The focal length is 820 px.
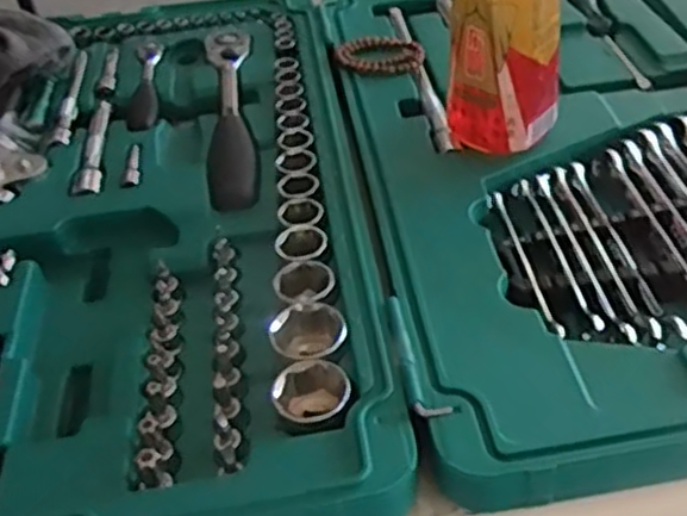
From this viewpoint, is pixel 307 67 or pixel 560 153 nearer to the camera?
pixel 560 153

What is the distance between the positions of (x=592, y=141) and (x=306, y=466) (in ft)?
1.05

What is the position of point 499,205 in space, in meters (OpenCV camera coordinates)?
(0.103, -0.035, 0.531)

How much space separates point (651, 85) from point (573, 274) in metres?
0.23

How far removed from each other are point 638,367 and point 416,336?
0.12 metres

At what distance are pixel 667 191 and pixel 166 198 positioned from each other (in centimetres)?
33.3

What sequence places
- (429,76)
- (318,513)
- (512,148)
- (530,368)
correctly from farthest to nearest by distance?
1. (429,76)
2. (512,148)
3. (530,368)
4. (318,513)

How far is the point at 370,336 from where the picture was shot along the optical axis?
1.419 feet

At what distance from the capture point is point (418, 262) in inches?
19.00

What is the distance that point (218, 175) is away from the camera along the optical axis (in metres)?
0.56

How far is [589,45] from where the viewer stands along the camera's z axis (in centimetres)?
67.4

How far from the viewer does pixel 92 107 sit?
658 mm

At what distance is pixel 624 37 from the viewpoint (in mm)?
675

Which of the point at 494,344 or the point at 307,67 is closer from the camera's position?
the point at 494,344

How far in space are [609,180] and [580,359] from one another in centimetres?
16.6

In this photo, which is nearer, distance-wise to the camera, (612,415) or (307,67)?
(612,415)

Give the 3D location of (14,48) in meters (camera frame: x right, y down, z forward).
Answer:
(-0.265, -0.170, 0.670)

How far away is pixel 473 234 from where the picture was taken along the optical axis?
50.3 centimetres

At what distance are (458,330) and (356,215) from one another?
0.372 feet

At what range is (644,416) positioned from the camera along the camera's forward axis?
38.2 cm

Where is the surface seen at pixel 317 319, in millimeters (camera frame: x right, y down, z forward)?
(-14, 35, 473)

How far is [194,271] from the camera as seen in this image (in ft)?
1.70

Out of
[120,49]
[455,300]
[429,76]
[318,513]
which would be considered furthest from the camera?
[120,49]
